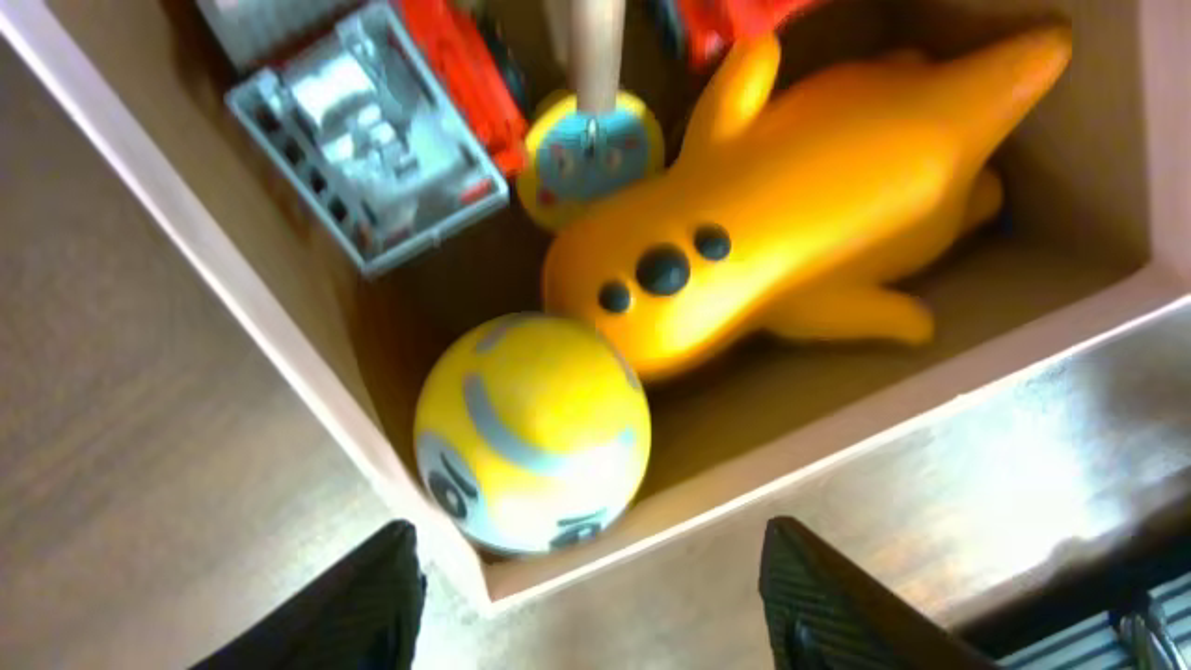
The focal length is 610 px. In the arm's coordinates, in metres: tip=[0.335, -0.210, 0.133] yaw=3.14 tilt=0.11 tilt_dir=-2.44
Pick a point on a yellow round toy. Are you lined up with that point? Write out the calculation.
Yellow round toy: pixel (531, 421)
Going straight down, the gripper lands at: (578, 426)
Error right in the image ≈ -0.010 m
Error up in the image ≈ 0.002 m
Image right, in the arm's axes = (cos(yaw), sin(yaw)) = (cos(3.14), sin(3.14)) = (-1.000, 0.002)
Image up, in the arm's axes = (-sin(yaw), cos(yaw)) = (-0.002, -1.000)
Move = error right × image right + error up × image up = -0.010 × (-1.000, 0.002) + 0.002 × (-0.002, -1.000) = (0.010, -0.002) m
Goal = tip + move = (0.335, -0.210) + (0.010, -0.002) = (0.345, -0.212) m
Distance to move = √(0.010² + (-0.002)²) = 0.010 m
Lined up (within 0.02 m)? 0.010 < 0.02, so yes
